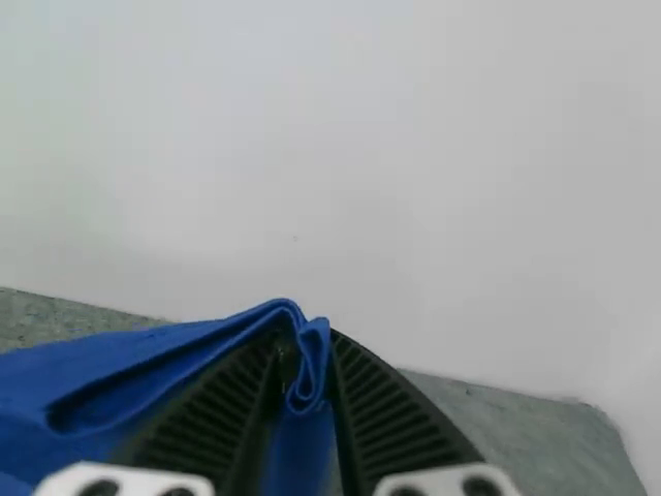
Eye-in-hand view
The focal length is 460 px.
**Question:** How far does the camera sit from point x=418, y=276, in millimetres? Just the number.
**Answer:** 441

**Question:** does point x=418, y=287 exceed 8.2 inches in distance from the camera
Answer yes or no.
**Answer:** yes

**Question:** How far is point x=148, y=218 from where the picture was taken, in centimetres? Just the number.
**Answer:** 39.6

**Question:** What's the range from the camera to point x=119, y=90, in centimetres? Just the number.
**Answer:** 33.3

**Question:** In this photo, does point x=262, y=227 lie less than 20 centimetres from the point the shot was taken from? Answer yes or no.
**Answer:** no

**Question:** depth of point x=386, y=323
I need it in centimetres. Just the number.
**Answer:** 48.2

